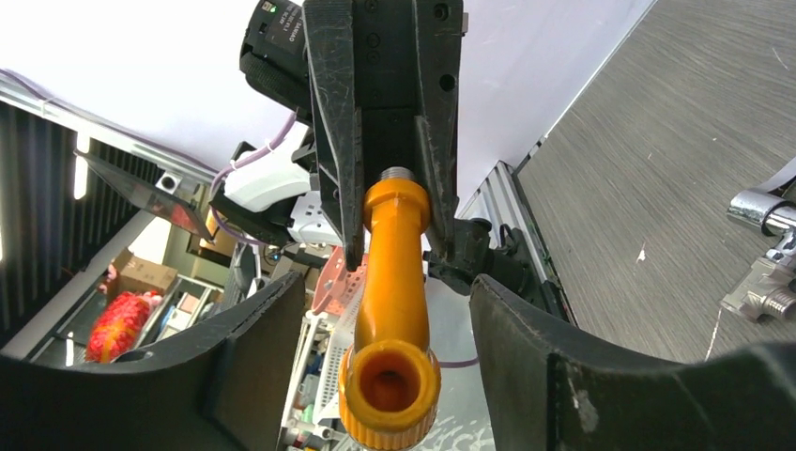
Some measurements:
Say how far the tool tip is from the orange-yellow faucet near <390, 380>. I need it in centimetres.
Looks like 5.8 centimetres.

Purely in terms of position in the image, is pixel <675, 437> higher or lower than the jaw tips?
In the image, pixel <675, 437> appears lower than the jaw tips.

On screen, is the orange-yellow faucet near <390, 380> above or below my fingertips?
The orange-yellow faucet near <390, 380> appears below the fingertips in the picture.

